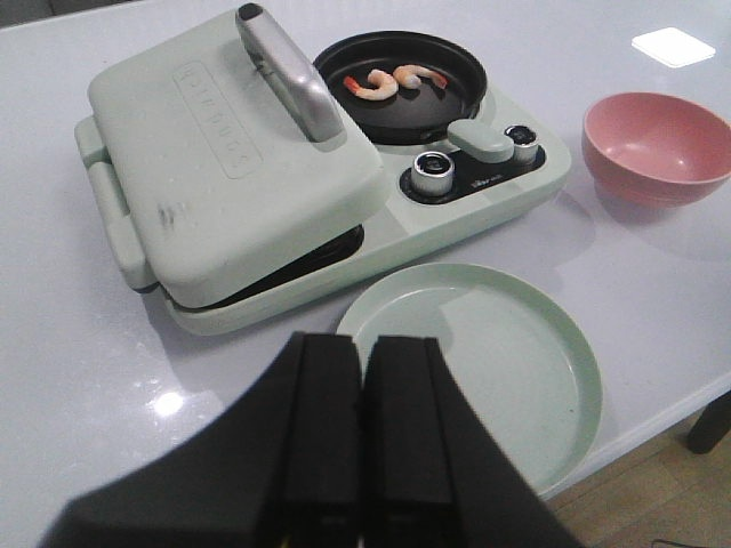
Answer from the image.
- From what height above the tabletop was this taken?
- 36.6 cm.
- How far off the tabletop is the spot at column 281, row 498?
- 29.0 cm.
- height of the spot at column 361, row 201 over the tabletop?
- 11.2 cm.
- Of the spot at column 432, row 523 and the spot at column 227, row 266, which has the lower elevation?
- The spot at column 227, row 266.
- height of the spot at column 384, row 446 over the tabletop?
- 28.7 cm.
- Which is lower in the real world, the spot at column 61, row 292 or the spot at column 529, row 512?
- The spot at column 61, row 292.
